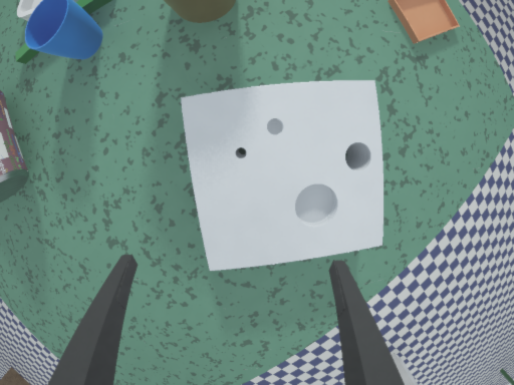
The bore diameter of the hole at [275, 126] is 1.1cm.
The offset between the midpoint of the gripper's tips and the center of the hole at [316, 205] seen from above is 5.8cm.
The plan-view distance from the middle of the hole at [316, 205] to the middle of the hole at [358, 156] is 4.4cm.
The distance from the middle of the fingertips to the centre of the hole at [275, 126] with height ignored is 7.6cm.
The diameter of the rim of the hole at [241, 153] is 0.7cm.
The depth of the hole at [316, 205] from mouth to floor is 0.9cm.
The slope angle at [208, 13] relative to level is 83°.
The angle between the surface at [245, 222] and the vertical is 90°.
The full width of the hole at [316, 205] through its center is 3.0cm.
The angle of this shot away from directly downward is 12°.
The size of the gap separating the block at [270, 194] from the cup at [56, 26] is 11.2cm.
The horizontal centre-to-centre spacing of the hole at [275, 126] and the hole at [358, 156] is 5.9cm.
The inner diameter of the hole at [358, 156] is 2.0cm.
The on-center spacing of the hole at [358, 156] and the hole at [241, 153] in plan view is 7.8cm.
